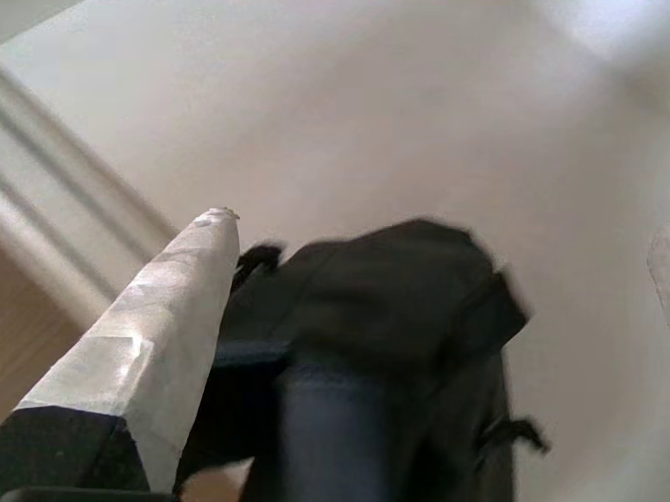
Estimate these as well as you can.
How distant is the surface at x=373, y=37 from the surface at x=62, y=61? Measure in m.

The distance is about 0.306m.

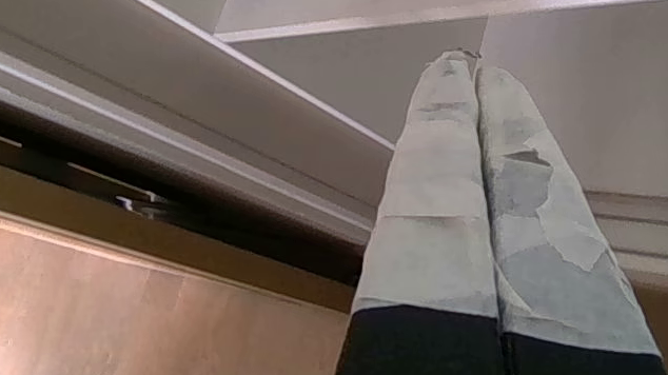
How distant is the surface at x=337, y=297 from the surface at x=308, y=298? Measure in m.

The distance is about 0.057m.

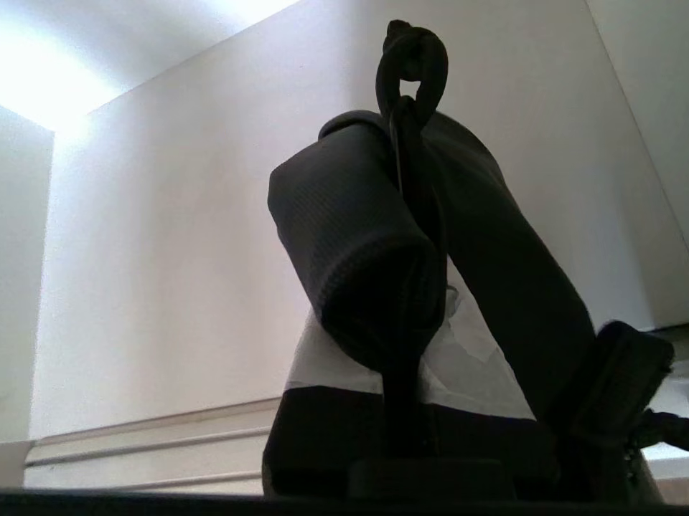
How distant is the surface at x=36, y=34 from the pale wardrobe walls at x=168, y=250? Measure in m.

The distance is about 0.333m.

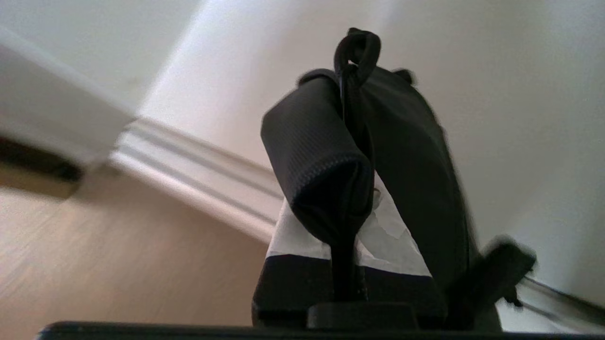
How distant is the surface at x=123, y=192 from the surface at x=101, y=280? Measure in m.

The distance is about 0.187m.

